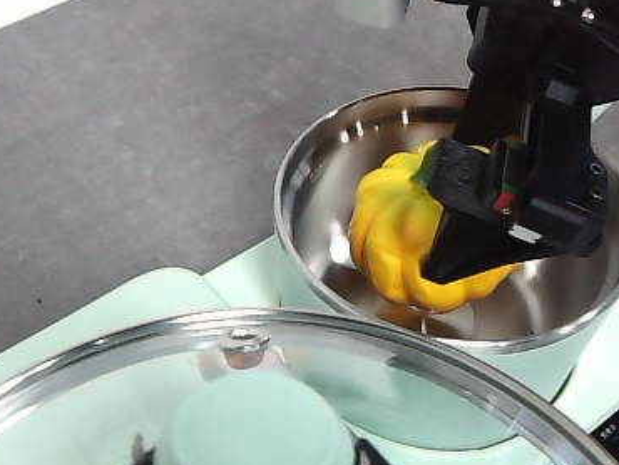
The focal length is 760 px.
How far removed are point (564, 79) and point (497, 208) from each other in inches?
2.30

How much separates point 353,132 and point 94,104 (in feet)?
0.993

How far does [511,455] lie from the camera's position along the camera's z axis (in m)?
0.350

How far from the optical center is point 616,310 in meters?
0.410

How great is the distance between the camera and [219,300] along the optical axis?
0.371 metres

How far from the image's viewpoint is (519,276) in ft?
1.264

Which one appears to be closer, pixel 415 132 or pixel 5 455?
pixel 5 455

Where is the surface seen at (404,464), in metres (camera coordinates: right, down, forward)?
(0.043, 0.106, 0.344)

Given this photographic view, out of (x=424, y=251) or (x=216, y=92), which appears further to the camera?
(x=216, y=92)

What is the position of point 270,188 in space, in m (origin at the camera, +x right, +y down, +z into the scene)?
(-0.028, -0.031, 0.542)

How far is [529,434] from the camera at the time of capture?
0.166 meters

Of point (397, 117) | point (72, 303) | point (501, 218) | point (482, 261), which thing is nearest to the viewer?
point (501, 218)

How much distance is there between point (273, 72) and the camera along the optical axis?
626mm

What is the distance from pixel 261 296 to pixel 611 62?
198 millimetres

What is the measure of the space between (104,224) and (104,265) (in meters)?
0.035

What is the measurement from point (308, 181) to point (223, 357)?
0.590 ft

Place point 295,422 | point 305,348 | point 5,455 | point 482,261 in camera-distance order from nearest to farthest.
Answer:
point 295,422
point 5,455
point 305,348
point 482,261

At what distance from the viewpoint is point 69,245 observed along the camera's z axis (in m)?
0.502

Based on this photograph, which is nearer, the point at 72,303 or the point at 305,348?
the point at 305,348

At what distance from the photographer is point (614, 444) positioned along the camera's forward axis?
357 millimetres

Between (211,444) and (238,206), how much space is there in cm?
43.2

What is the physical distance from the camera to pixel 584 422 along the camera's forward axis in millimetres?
366

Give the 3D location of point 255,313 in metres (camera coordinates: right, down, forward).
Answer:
(-0.013, 0.020, 0.185)
